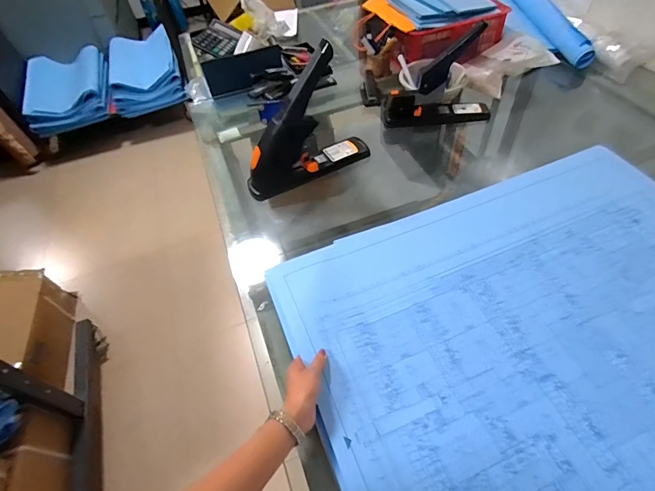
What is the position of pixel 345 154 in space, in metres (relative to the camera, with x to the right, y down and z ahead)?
(0.050, -0.242, 0.984)

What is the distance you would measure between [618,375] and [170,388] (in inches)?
64.80

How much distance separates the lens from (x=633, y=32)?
3.954ft

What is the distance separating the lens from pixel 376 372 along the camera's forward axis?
62.4 cm

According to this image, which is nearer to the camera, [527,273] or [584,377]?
[584,377]

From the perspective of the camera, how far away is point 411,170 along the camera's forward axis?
2159 mm

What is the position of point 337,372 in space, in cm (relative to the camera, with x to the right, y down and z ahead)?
(1.9, 21.0, 61.7)

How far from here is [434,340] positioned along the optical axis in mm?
653

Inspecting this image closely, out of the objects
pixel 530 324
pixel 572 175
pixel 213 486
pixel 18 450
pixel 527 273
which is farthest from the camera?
pixel 18 450

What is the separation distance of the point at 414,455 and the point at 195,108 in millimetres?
1205

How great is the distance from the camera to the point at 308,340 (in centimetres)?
64.6

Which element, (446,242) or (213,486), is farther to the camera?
(446,242)

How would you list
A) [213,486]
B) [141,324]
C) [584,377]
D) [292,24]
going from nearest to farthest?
[213,486], [584,377], [292,24], [141,324]

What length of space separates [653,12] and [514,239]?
41.16 inches

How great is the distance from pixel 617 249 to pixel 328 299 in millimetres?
609

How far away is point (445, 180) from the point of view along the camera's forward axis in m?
2.75

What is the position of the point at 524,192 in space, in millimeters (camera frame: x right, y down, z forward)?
(459, -123, 843)

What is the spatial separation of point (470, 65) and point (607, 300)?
2.771 feet

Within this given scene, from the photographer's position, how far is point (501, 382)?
59.6 cm

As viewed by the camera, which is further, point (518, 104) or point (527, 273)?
point (518, 104)

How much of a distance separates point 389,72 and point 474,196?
61.8cm

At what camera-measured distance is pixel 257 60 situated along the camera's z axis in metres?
1.28

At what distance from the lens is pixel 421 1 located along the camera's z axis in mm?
1167
